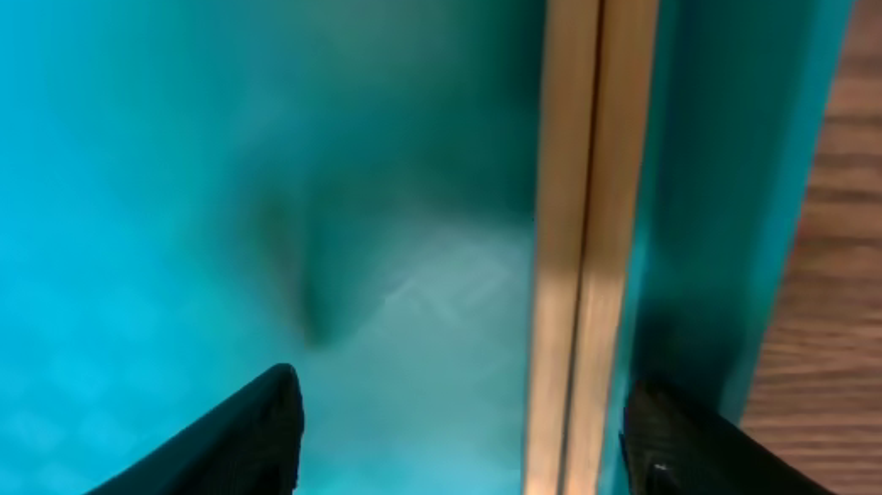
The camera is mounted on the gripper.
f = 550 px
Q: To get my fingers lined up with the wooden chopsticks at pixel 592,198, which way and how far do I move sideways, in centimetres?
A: Right: 2.0 centimetres
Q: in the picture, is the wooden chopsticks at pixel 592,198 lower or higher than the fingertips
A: Higher
